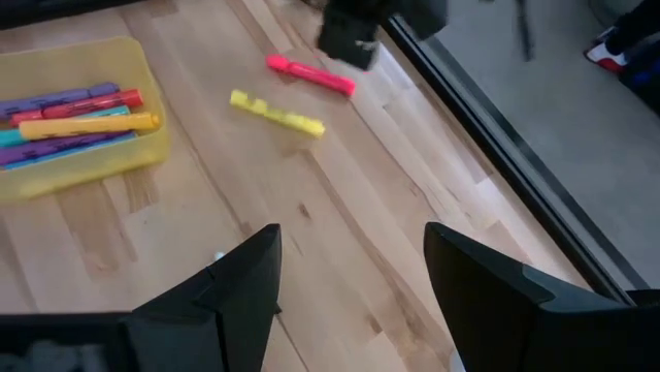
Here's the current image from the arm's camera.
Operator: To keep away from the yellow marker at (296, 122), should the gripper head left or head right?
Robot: Right.
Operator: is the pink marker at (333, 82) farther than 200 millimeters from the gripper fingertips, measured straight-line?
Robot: Yes.
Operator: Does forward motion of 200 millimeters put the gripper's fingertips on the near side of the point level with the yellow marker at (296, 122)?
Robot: Yes.
